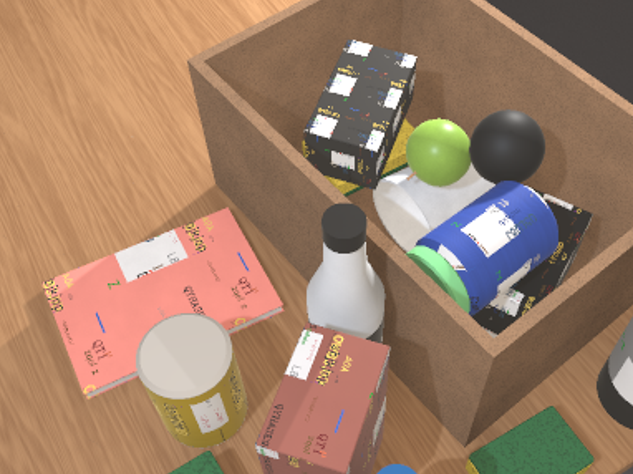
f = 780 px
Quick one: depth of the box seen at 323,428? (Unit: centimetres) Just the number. 49.8
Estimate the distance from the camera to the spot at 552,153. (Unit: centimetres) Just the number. 75.5
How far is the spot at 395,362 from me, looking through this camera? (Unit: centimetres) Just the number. 68.5
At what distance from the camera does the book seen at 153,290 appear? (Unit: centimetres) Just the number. 75.2
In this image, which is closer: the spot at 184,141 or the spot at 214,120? spot at 214,120
